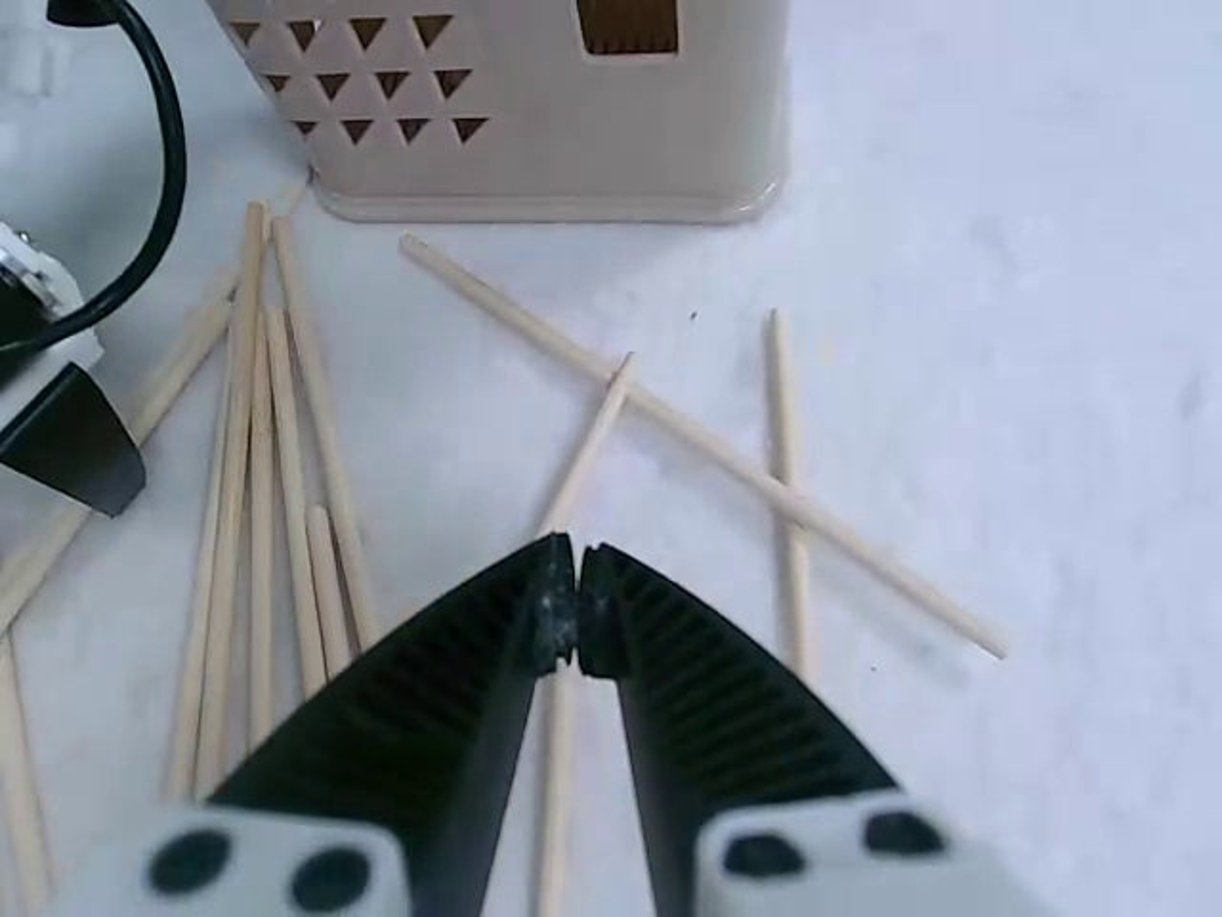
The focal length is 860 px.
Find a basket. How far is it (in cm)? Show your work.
Location: (434, 109)
Edge pixels: (279, 110), (787, 110)
Apparent size = 787 − 279 = 508 px
Actual size ≈ 13.8 cm
Distance from the camera = focal length × actual size / apparent size = 860 × 13.8 / 508 = 23.4 cm
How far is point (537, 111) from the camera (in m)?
0.23
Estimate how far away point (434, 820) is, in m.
0.08
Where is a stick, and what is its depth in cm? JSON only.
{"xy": [783, 497], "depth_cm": 21.6}
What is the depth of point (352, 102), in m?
0.23
